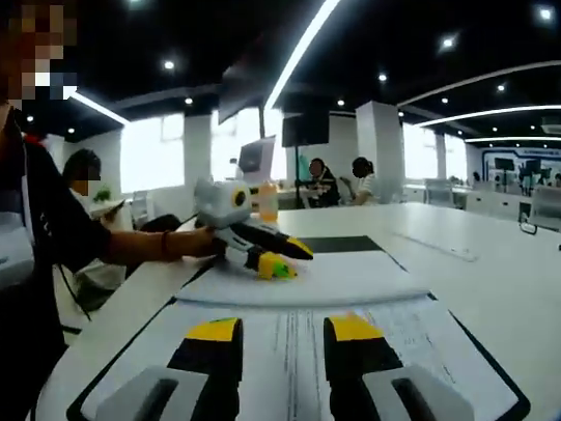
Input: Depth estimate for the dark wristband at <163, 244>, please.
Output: Approx. 36.8 cm
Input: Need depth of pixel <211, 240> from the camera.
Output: Approx. 34.2 cm
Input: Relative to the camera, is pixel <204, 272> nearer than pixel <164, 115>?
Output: Yes
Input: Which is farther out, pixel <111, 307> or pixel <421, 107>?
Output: Pixel <421, 107>
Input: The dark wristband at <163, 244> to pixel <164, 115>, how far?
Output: Approx. 497.8 cm
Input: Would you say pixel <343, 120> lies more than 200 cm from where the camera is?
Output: Yes
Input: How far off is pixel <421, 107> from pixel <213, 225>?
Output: Approx. 571.8 cm
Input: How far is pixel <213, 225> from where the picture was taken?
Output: Approx. 31.9 cm
